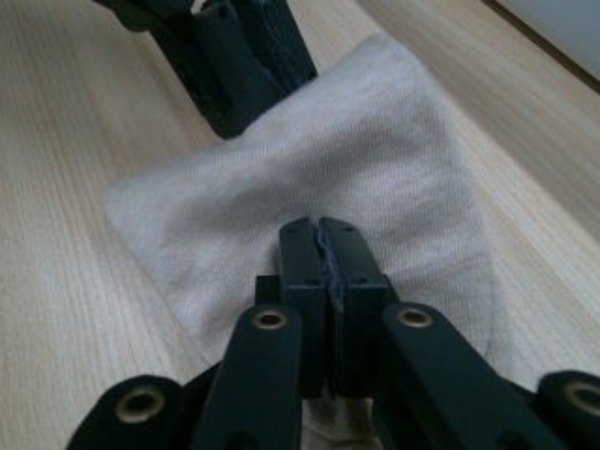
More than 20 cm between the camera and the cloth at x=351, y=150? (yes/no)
no
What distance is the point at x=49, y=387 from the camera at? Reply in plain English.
The point at x=49, y=387 has a depth from the camera of 10.7 cm.
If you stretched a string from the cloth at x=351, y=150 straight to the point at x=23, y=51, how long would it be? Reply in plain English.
The Euclidean distance from the cloth at x=351, y=150 to the point at x=23, y=51 measures 16.4 cm.
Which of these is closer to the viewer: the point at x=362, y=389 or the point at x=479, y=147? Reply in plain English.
Of the point at x=479, y=147 and the point at x=362, y=389, the one nearer the lens is the point at x=362, y=389.
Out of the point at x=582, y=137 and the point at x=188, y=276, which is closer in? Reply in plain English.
Of the point at x=582, y=137 and the point at x=188, y=276, the lower depth value goes to the point at x=188, y=276.
